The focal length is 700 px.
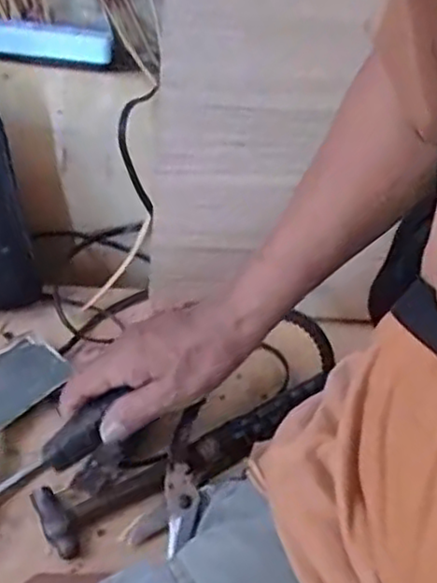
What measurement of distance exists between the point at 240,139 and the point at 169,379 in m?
0.226

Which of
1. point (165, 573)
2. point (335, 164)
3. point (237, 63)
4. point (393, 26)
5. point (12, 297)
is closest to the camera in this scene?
point (393, 26)

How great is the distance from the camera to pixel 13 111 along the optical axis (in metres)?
0.606

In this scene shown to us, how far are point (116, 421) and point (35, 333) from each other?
0.532ft

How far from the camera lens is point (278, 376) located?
60.0 centimetres

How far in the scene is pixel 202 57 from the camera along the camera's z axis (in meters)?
0.545

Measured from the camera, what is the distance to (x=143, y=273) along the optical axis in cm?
64.4

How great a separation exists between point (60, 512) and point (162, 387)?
0.407ft

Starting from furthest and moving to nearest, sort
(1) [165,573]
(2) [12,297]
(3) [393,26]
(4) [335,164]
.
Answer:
(2) [12,297] → (4) [335,164] → (1) [165,573] → (3) [393,26]

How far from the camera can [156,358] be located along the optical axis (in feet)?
1.459

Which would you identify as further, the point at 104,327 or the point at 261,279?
the point at 104,327

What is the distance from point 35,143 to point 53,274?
0.117 meters

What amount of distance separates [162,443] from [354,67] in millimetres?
329

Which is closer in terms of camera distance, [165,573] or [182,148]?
[165,573]

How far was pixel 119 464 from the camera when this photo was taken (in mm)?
521

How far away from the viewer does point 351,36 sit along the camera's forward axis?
21.94 inches

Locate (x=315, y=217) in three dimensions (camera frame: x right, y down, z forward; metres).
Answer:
(0.060, -0.046, 0.445)

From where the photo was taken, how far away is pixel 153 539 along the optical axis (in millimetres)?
493

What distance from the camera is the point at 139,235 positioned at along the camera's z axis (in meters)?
0.638

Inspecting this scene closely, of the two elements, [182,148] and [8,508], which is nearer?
[8,508]

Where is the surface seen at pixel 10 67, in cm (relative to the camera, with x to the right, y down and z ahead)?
(-17.9, -19.2, 60.2)

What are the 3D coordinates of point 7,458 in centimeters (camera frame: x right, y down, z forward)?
(-15.9, 12.5, 51.4)

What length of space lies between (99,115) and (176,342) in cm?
27.3
